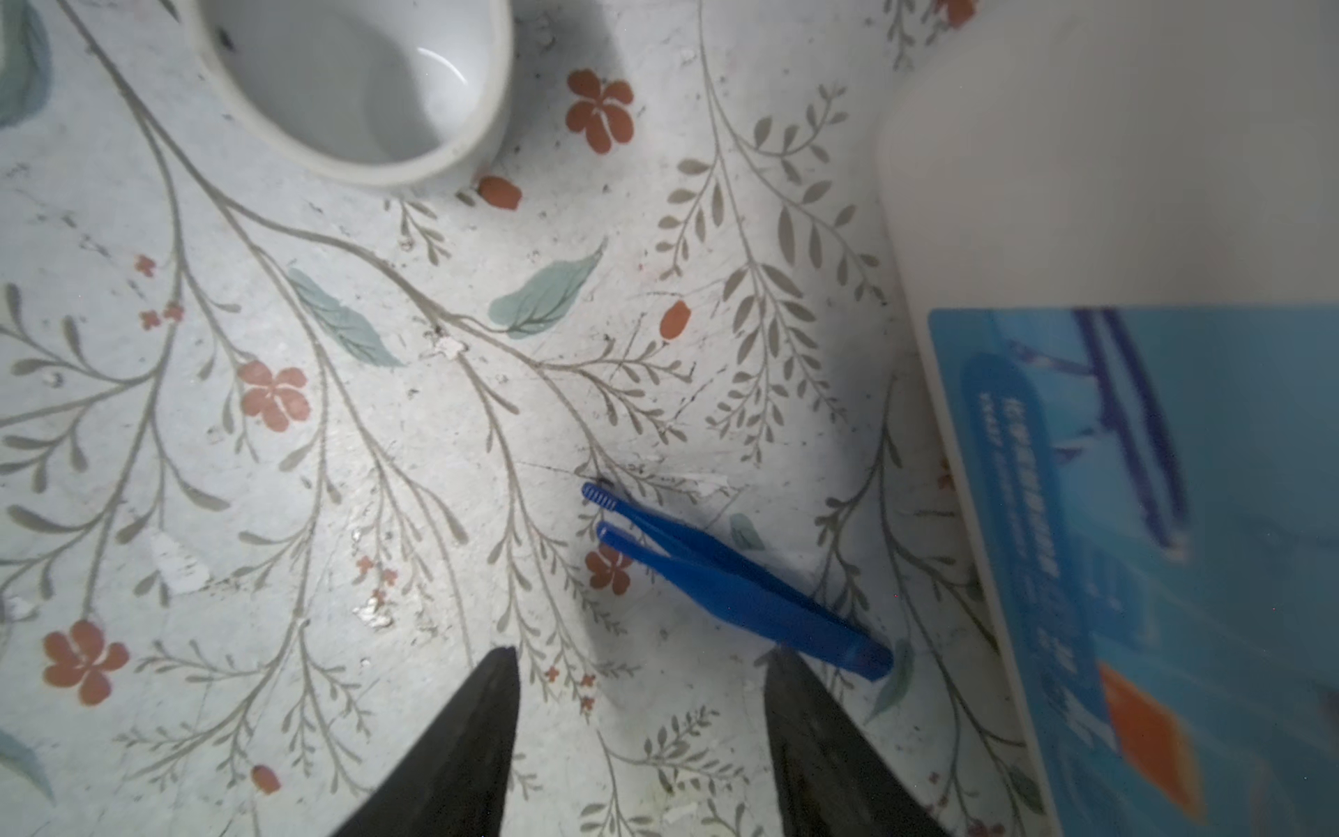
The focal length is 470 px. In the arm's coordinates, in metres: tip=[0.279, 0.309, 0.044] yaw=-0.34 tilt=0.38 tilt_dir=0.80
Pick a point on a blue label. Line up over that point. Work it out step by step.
Blue label: at (1160, 508)
Spot straight below the gripper: (620, 592)
Offset right in the picture ≈ 0.078 m
Offset up in the picture ≈ 0.037 m
Picture right, in the arm's axes = (cos(yaw), sin(yaw)) = (cos(-0.34), sin(-0.34)) = (0.943, -0.333)
Picture up, in the arm's axes = (-sin(yaw), cos(yaw)) = (0.333, 0.943)
Move = offset right × picture right + offset up × picture up = 0.078 × (0.943, -0.333) + 0.037 × (0.333, 0.943) = (0.086, 0.009) m
Target = tip + move = (0.279, 0.309) + (0.086, 0.009) = (0.365, 0.318) m
Length of the move = √(0.086² + 0.009²) = 0.086 m
Lined up before the move (within 0.02 m)? 0.086 ≥ 0.02, so no
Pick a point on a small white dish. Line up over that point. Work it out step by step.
Small white dish: at (363, 80)
Spot straight below the gripper: (620, 592)
Offset right in the picture ≈ -0.053 m
Offset up in the picture ≈ 0.115 m
Picture right, in the arm's axes = (cos(yaw), sin(yaw)) = (cos(-0.34), sin(-0.34)) = (0.943, -0.333)
Picture up, in the arm's axes = (-sin(yaw), cos(yaw)) = (0.333, 0.943)
Move = offset right × picture right + offset up × picture up = -0.053 × (0.943, -0.333) + 0.115 × (0.333, 0.943) = (-0.012, 0.126) m
Target = tip + move = (0.279, 0.309) + (-0.012, 0.126) = (0.267, 0.435) m
Length of the move = √((-0.012)² + 0.126²) = 0.127 m
Lined up before the move (within 0.02 m)? 0.127 ≥ 0.02, so no
